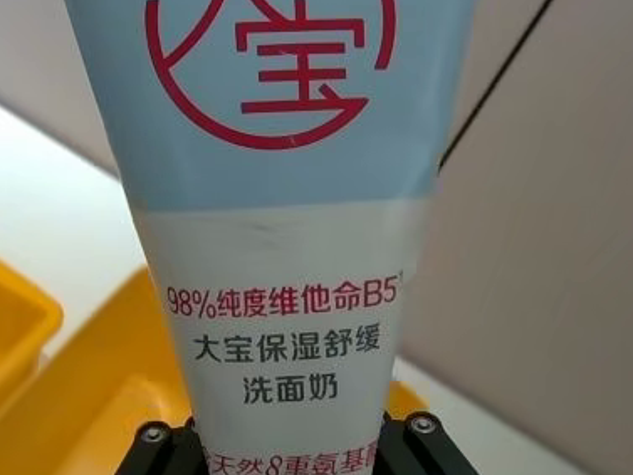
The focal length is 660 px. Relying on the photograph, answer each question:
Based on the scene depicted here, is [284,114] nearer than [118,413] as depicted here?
Yes

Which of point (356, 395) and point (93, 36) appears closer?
point (93, 36)

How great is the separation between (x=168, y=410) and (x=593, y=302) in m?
0.300

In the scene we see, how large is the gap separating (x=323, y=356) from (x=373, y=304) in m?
0.012

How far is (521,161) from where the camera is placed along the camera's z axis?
1.452 feet

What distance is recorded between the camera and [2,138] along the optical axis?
554 mm

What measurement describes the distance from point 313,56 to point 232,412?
0.193 feet

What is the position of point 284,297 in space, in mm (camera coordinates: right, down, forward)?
(-5, 9, 98)

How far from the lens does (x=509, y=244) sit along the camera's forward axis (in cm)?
47.3

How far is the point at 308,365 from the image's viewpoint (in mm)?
105

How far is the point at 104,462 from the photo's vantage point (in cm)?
38.7

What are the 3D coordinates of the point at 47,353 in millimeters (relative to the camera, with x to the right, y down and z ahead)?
(-175, 75, 412)

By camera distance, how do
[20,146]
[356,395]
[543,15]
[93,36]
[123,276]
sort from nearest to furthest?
1. [93,36]
2. [356,395]
3. [543,15]
4. [123,276]
5. [20,146]

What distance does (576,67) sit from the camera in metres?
0.404

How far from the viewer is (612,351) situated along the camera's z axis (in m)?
0.481

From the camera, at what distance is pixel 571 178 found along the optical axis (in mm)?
434

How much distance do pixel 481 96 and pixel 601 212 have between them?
4.18 inches

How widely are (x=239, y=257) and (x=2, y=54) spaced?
59.1 centimetres

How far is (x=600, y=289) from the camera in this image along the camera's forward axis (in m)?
0.462

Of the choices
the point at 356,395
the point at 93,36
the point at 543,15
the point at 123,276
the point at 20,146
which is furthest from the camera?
the point at 20,146

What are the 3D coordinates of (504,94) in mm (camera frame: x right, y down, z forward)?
(115, -87, 427)

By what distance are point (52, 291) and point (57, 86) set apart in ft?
0.695
